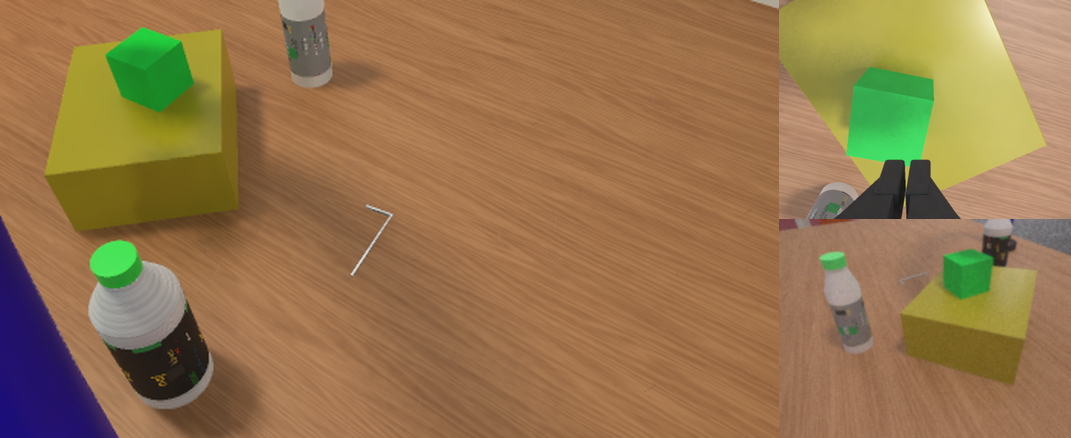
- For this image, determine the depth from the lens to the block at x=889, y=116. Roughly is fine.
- ~18 cm.
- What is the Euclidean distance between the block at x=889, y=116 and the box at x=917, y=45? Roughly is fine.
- ~6 cm.
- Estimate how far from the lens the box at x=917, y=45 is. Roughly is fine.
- ~21 cm.
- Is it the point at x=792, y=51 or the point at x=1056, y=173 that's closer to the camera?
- The point at x=792, y=51.
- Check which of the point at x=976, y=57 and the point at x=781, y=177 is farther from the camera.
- The point at x=781, y=177.
